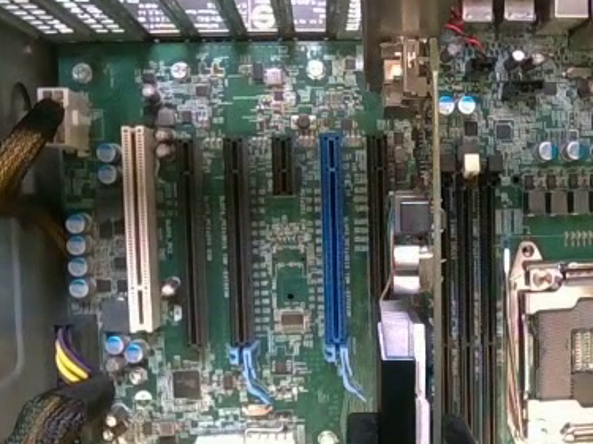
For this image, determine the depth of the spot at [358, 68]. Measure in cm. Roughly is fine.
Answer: 27 cm.
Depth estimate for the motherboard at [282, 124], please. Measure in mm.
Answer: 274 mm.
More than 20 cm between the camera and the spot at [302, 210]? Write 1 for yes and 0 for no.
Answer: 1
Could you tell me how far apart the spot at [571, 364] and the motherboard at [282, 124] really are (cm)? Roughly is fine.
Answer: 17 cm.
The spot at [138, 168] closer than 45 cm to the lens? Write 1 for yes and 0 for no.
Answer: 1
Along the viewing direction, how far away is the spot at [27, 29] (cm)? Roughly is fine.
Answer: 26 cm.
